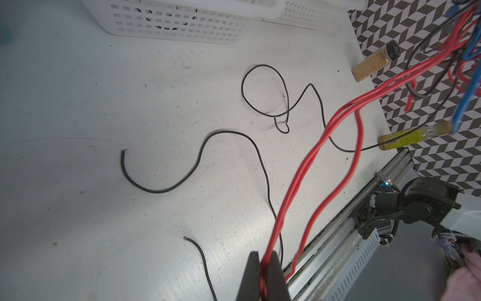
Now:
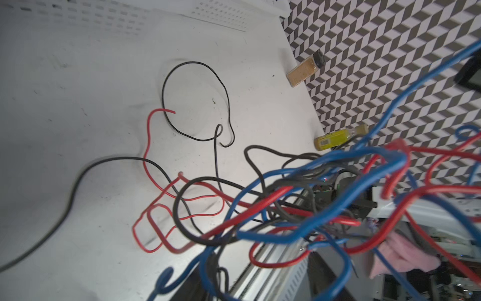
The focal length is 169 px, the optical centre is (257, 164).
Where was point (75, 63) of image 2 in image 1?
[193, 65]
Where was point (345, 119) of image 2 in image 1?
[418, 117]
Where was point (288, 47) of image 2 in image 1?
[355, 40]
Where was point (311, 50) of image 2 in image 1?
[382, 41]
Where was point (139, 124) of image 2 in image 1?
[228, 111]
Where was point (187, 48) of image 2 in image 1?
[263, 49]
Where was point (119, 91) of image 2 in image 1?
[217, 85]
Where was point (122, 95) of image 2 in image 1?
[218, 88]
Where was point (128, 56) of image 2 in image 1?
[223, 58]
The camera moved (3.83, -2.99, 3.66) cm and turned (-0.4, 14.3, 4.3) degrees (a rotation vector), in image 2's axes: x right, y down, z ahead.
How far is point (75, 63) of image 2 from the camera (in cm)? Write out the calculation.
Same point in image 1: (193, 65)
Lens distortion: small, but non-square pixels can throw off triangulation
Depth: about 20.8 cm
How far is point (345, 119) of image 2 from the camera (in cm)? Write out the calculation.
Same point in image 1: (418, 117)
Lens distortion: small
Corrected for the turn = (418, 117) rotated by (0.4, -14.3, -4.3) degrees = (349, 115)
Parallax in x = 349 - 345 = 4 px, too small to triangulate
Depth: about 61.4 cm
